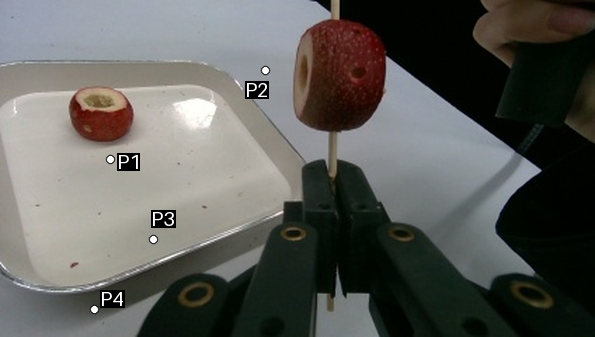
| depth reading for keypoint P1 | 7 inches. |
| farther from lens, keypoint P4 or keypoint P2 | Keypoint P2. |
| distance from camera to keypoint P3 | 6 inches. |
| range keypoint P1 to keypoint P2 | 7 inches. |
